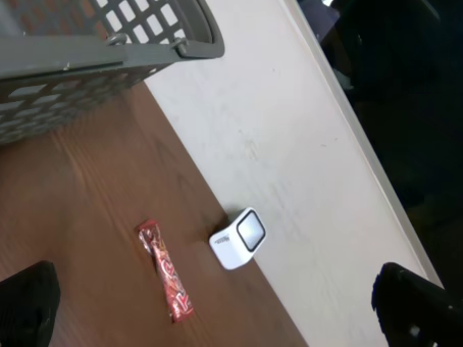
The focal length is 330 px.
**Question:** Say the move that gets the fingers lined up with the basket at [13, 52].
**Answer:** 0.07 metres left; 0.06 metres up

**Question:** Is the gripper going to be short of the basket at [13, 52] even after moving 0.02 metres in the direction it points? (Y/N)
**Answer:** Y

